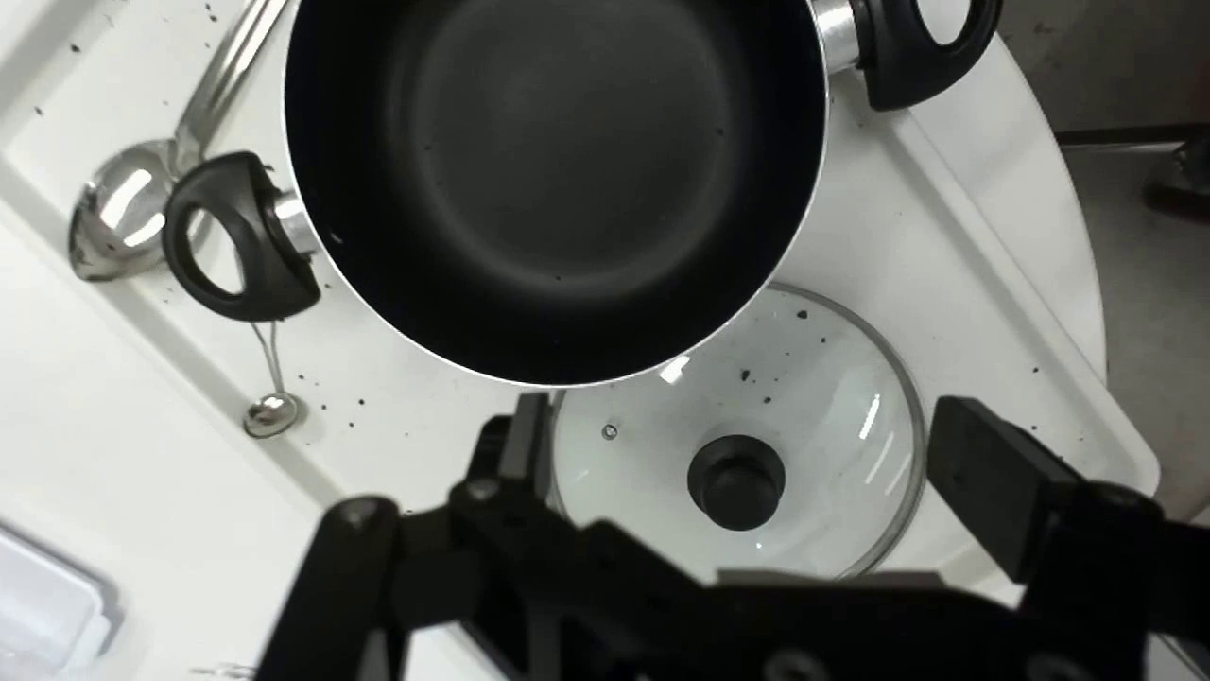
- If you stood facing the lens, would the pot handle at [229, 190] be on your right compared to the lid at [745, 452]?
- yes
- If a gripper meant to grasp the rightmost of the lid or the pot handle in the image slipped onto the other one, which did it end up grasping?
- the pot handle
